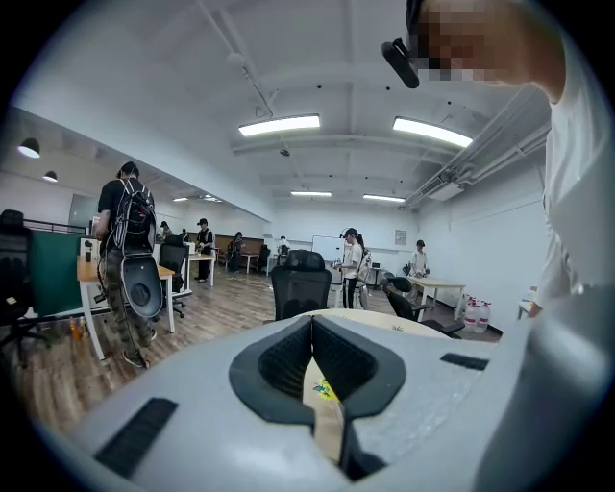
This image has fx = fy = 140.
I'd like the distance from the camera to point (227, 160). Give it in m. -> Roughly 3.179 meters.
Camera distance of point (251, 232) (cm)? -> The depth is 611.9 centimeters.
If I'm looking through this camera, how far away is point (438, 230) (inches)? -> It's roughly 147.7 inches from the lens.
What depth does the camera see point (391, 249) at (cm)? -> Roughly 522.2 centimeters from the viewpoint.
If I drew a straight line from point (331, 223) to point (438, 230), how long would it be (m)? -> Around 3.834 meters, point to point.
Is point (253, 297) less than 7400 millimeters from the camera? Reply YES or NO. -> YES.
